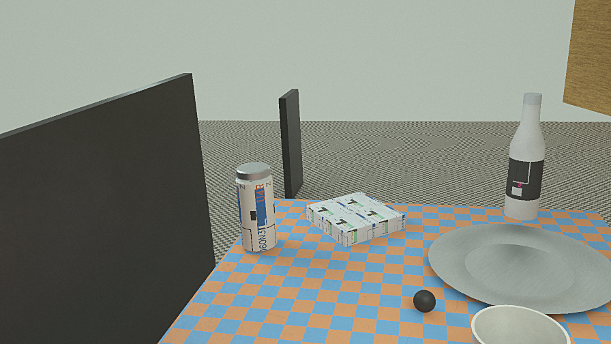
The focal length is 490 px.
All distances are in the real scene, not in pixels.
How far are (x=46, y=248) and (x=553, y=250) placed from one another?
29.69 inches

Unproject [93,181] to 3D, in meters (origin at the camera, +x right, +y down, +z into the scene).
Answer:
(-0.315, 0.015, 0.734)

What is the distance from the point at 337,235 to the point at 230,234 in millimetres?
2067

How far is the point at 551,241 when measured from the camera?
2.672 ft

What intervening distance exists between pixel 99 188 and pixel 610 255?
2.645 ft

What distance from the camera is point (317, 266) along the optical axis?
0.798m

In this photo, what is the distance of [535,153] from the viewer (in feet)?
2.874

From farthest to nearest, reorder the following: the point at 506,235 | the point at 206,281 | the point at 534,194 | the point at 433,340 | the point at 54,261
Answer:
1. the point at 534,194
2. the point at 506,235
3. the point at 206,281
4. the point at 54,261
5. the point at 433,340

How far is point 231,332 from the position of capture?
0.648 metres

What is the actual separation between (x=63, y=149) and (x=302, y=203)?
0.509 metres

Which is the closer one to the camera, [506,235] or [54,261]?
[54,261]

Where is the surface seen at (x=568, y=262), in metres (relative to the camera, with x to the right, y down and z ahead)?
(0.406, 0.140, 0.762)

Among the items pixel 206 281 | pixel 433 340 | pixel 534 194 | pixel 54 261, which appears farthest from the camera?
pixel 534 194

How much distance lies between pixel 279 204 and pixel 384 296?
0.395m

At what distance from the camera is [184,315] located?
0.689 m

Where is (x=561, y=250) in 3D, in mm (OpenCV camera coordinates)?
(411, 125, 791)

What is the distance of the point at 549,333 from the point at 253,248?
48.0cm

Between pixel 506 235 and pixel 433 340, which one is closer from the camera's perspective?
pixel 433 340

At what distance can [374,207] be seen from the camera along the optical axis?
3.070ft

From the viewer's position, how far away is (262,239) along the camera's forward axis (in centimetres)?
83.8

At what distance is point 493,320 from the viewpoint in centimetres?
53.1

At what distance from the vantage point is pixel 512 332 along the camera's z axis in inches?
21.01

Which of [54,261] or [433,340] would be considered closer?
[433,340]
